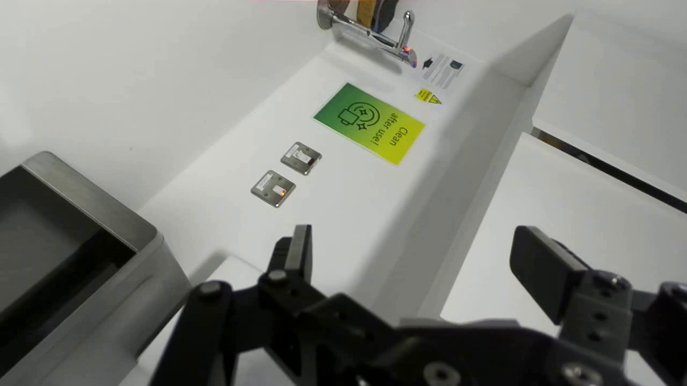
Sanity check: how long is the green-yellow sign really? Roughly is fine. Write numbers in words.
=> Eleven inches
